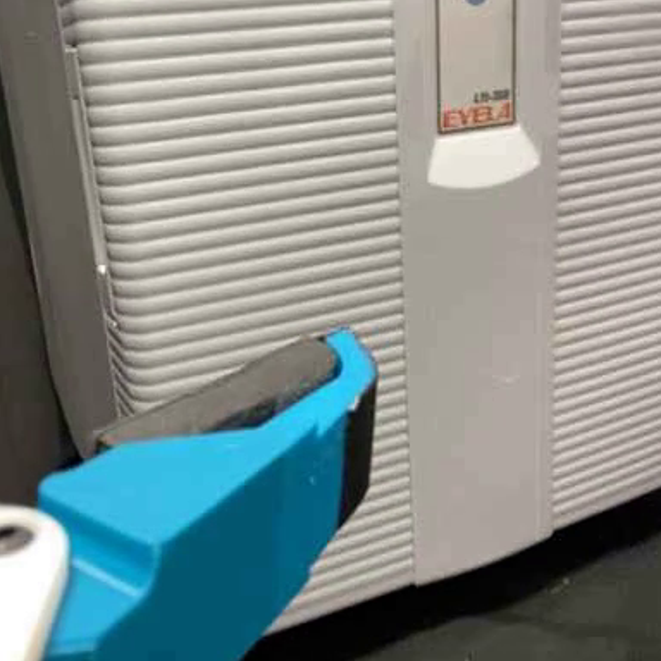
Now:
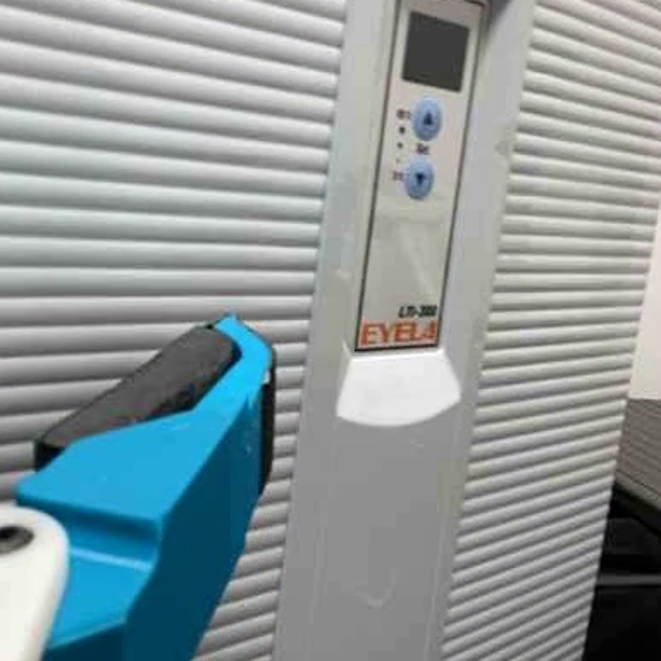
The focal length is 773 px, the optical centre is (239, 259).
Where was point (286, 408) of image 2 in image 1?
[388, 181]
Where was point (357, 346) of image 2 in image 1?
[440, 129]
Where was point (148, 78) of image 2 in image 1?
out of view
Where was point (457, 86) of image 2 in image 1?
out of view
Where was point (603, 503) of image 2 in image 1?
out of view
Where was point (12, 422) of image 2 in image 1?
[196, 202]
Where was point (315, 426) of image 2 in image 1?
[413, 201]
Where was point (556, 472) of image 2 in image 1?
[651, 220]
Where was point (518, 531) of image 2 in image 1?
[617, 271]
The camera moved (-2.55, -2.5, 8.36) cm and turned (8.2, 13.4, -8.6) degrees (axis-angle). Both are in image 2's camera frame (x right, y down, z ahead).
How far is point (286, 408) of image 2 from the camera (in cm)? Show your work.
Same point in image 1: (388, 181)
Lens distortion: small
With the camera's turn undone = (388, 181) rotated by (-8.2, -13.4, 8.6) degrees = (207, 302)
Disparity in y = 302 - 408 = -106 px
Pixels from centre = 302 - 259 = 43 px
Depth = (focal length × move down - pixels from centre × move ahead) / disparity = (773 × (-2.5) - 43 × 8.36) / (-106) = (-1932.5 - 359.48) / (-106) = -2291.98 / (-106) = 21.6 cm
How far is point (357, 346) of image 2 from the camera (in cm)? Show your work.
Same point in image 1: (440, 129)
Lens distortion: small
With the camera's turn undone = (440, 129) rotated by (-8.2, -13.4, 8.6) degrees = (262, 260)
Disparity in x = 262 - 357 = -95 px
Pixels from centre = 262 - 239 = 23 px
Depth = (focal length × move right - pixels from centre × move ahead) / disparity = (773 × (-2.55) - 23 × 8.36) / (-95) = (-1971.15 - 192.28) / (-95) = -2163.43 / (-95) = 22.8 cm
